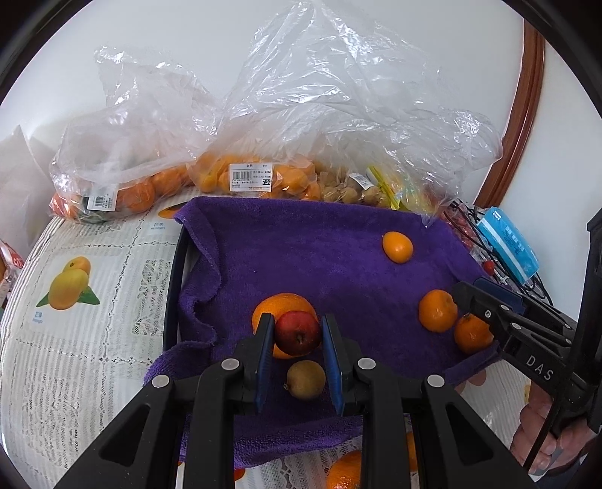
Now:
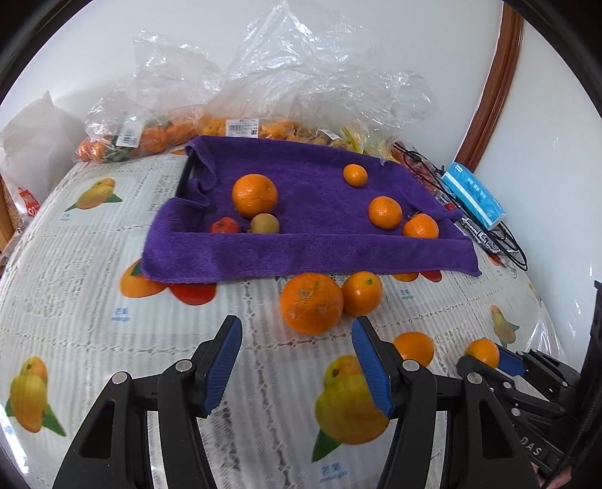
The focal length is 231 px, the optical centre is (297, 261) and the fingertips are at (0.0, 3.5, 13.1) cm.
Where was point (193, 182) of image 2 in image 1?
[188, 303]
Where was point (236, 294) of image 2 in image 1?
[271, 470]
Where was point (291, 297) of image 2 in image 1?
out of view
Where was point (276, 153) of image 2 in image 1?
[299, 220]
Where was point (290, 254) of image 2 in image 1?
[342, 435]
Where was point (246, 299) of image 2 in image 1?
[284, 473]
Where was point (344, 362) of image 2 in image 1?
out of view
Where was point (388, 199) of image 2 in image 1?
[443, 295]
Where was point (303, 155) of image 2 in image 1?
[333, 219]
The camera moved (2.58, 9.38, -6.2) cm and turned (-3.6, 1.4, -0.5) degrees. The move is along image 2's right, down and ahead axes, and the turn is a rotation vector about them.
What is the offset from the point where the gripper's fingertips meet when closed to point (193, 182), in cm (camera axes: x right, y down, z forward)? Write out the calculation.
Match in image 1: (188, 303)
Lens distortion: too large to triangulate
Estimated depth ≈ 19.4 cm
Right of the camera ≈ -9.8 cm
Down from the camera ≈ -7.4 cm
From the fingertips = (right, down, depth) - fingertips = (-9.8, -7.4, 19.4) - (0.0, 3.5, 13.1) = (-9.8, -10.9, 6.3) cm
Between the fingers? no
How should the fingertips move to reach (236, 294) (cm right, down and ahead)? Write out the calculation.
Match in image 1: (271, 470)
Lens distortion: too large to triangulate
Estimated depth ≈ 16.4 cm
Right of the camera ≈ -4.5 cm
Down from the camera ≈ 2.5 cm
From the fingertips = (right, down, depth) - fingertips = (-4.5, 2.5, 16.4) - (0.0, 3.5, 13.1) = (-4.5, -1.0, 3.3) cm
Between the fingers? no
